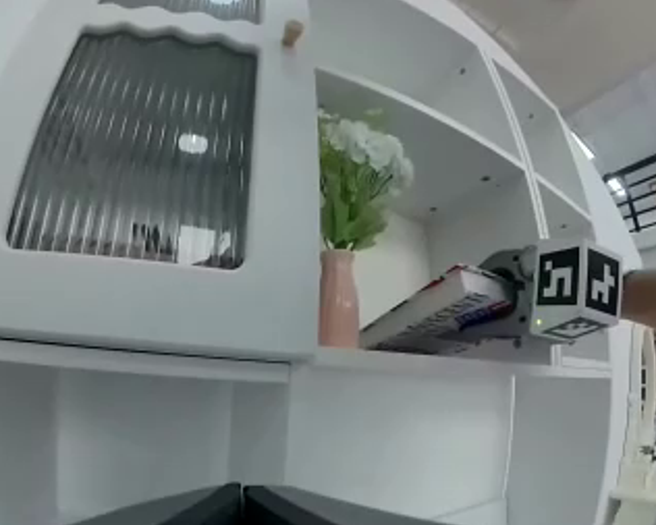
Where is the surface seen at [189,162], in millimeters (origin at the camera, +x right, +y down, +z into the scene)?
(-103, -82, 231)

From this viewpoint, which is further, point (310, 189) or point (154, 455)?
point (154, 455)

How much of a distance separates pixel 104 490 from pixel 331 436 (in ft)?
1.192

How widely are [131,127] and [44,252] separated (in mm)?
124

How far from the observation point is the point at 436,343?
434 mm

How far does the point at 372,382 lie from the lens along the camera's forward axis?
1.732ft

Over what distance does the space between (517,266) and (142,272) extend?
0.378 metres

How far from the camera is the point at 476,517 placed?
56.8 centimetres

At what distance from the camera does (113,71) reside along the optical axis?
22.7cm

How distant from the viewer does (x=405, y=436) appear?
1.743 ft

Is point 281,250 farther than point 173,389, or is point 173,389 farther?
point 173,389

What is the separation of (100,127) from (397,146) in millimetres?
314

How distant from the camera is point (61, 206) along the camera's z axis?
0.573 feet

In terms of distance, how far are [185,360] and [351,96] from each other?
35.1cm

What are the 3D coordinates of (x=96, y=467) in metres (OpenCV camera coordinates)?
(-0.308, 0.278, 0.288)

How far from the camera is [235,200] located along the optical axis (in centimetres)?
23.6

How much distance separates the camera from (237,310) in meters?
0.208

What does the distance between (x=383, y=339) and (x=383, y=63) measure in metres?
0.583

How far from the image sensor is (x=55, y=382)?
11.61 inches

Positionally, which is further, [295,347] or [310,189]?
[310,189]

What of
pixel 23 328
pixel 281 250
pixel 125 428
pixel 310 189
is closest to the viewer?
pixel 23 328

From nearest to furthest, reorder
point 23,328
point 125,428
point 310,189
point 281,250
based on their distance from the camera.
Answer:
point 23,328 → point 281,250 → point 310,189 → point 125,428

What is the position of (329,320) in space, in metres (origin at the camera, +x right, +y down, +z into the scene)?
(0.002, 0.067, 0.366)
